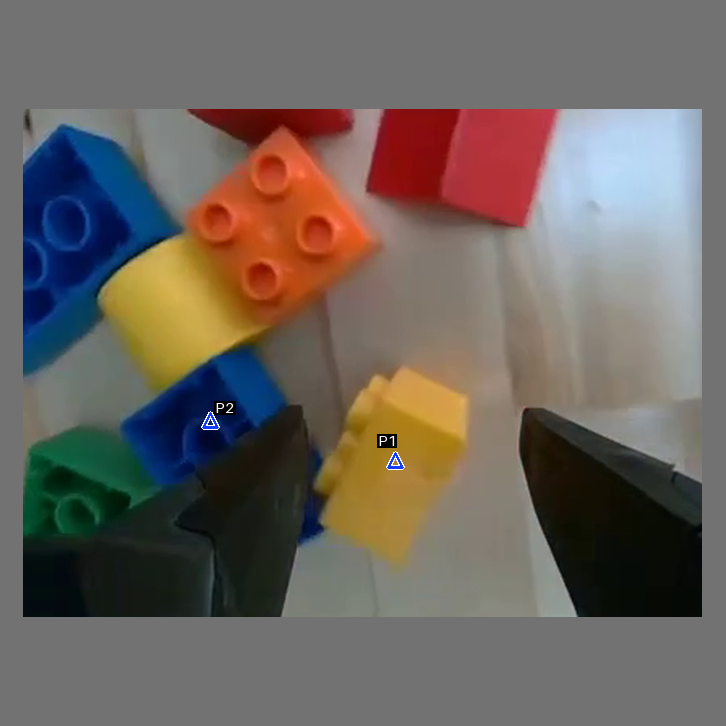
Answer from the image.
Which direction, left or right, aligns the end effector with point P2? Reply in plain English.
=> I'm going with left.
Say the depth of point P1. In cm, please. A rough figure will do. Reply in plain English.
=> 11 centimeters, roughly.
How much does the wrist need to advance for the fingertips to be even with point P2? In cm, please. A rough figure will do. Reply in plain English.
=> Estimated 1 centimeter.
